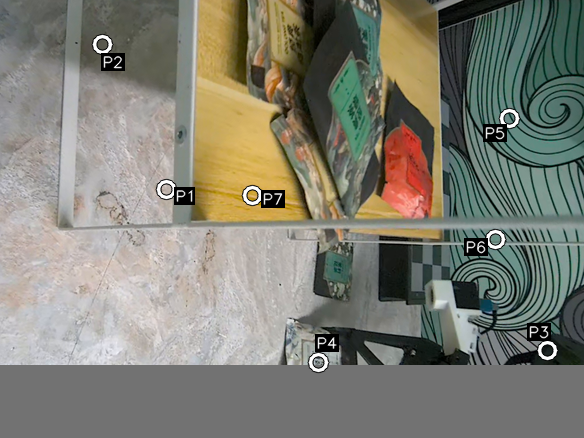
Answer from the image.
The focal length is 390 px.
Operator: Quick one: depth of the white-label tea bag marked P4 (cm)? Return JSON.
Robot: {"answer_cm": 47.0}
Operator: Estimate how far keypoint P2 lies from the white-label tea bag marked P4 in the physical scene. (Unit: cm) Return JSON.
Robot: {"answer_cm": 39.6}
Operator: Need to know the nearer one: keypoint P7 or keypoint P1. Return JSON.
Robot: {"answer": "keypoint P7"}
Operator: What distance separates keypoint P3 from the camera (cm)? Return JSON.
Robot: {"answer_cm": 45.2}
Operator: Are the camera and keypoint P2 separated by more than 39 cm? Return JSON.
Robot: {"answer": false}
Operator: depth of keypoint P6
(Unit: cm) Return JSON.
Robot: {"answer_cm": 82.0}
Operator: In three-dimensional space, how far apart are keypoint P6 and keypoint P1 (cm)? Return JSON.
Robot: {"answer_cm": 67.2}
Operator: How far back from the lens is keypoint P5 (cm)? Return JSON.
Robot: {"answer_cm": 83.9}
